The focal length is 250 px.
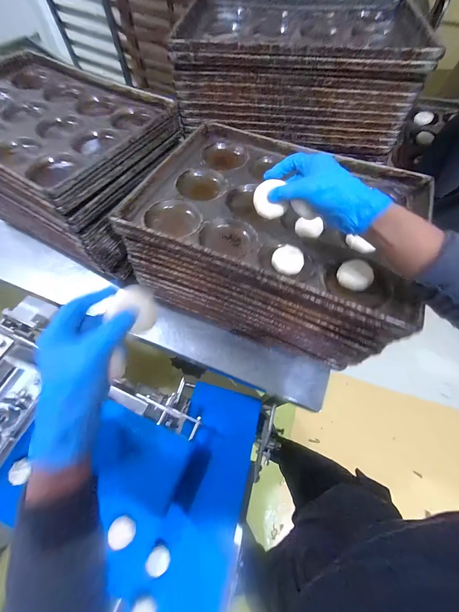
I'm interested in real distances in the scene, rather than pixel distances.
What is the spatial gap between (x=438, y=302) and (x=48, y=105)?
91.0 centimetres

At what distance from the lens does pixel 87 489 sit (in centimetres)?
24.7

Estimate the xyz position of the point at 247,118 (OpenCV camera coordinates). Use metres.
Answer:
(0.042, -0.447, 0.594)

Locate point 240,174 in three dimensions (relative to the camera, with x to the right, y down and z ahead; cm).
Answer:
(2.5, -28.9, 54.9)

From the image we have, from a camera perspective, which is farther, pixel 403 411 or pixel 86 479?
pixel 403 411

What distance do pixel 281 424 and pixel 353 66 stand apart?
4.186 feet

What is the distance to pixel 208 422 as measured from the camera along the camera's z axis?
2.349ft

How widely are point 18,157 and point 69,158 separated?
0.10 m

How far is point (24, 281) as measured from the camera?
0.86 metres

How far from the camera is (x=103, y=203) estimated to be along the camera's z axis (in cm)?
53.2

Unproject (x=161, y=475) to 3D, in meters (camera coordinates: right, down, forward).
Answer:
(-0.169, 0.424, 0.624)

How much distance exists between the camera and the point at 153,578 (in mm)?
547

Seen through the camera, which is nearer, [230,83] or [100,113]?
[230,83]

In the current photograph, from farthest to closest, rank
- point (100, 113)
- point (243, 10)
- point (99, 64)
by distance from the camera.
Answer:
point (99, 64), point (243, 10), point (100, 113)

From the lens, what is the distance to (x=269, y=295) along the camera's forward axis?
44.6 centimetres

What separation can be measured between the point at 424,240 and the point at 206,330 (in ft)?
1.55

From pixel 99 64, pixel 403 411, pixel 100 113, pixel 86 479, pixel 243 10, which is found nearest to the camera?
pixel 86 479

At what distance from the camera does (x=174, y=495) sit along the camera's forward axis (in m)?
0.62

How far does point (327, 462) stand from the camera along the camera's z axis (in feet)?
2.30

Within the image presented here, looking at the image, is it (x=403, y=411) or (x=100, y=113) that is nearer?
(x=100, y=113)

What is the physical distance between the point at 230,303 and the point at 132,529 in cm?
54.0

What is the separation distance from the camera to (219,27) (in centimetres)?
60.0

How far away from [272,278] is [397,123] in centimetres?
50.1
